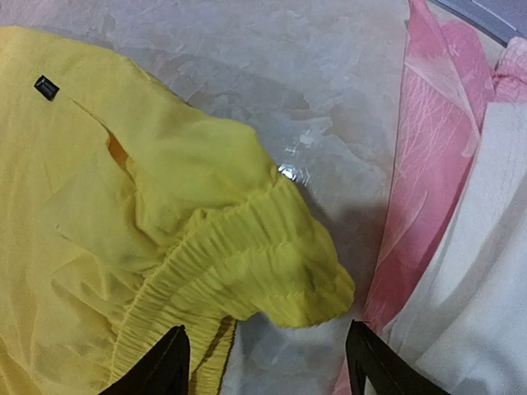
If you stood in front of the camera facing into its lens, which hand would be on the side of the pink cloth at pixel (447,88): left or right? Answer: left
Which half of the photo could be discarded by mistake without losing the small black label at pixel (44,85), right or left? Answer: right
